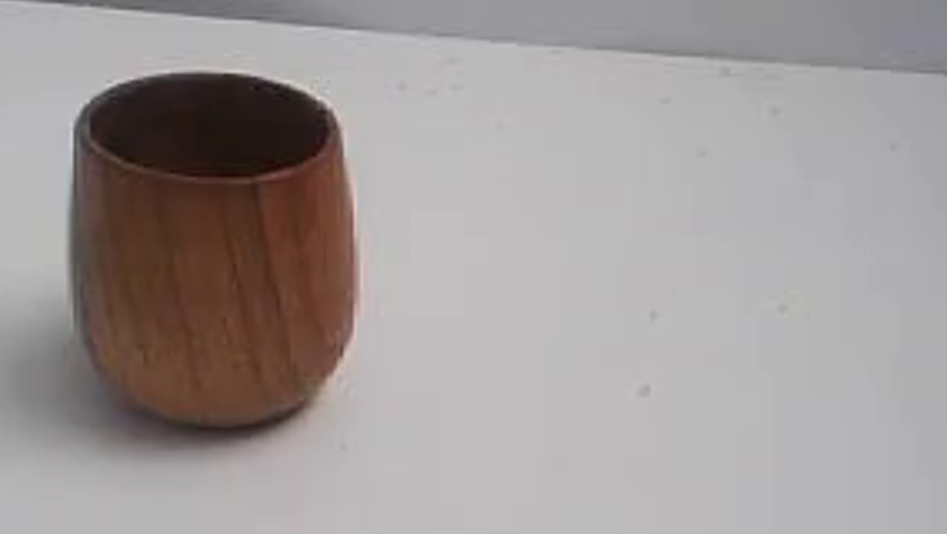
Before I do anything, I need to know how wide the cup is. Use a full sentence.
A gripper closing on the cup needs an opening of about 0.073 metres.
